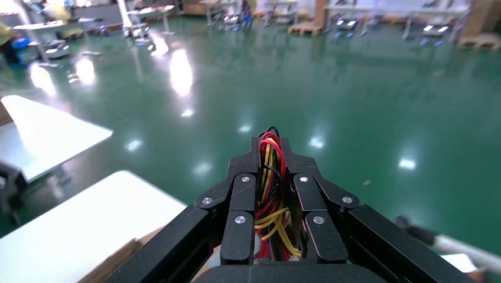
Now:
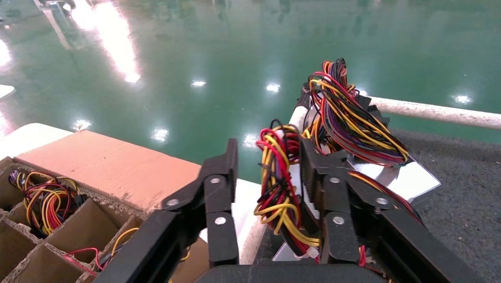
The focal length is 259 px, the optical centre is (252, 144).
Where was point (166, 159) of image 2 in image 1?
hidden
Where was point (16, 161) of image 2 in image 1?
[139, 245]
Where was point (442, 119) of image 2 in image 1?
out of view
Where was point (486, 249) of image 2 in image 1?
out of view
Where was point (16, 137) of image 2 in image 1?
[109, 183]
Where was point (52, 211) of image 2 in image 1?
out of view
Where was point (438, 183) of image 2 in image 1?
out of view
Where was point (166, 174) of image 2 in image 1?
hidden
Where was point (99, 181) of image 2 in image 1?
out of view
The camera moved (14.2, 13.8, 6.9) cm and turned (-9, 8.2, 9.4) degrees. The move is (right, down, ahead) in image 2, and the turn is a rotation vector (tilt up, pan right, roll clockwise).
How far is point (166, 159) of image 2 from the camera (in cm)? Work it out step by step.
Match in image 1: hidden, so can't triangulate
Depth by eye ≈ 47.8 cm
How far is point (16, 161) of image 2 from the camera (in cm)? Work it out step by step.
Match in image 1: (139, 245)
Lens distortion: small
Without the rotation = (139, 245) rotated by (9, -8.2, -9.4) degrees = (115, 226)
Disparity in x = 115 - 16 = 99 px
Pixels from centre = 115 - 252 = -137 px
Depth = (focal length * move right - pixels from centre * move ahead) / disparity = (259 * 14.2 - (-137) * 6.9) / 99 = (3677.8 - (-945.3)) / 99 = 4623.1 / 99 = 46.7 cm
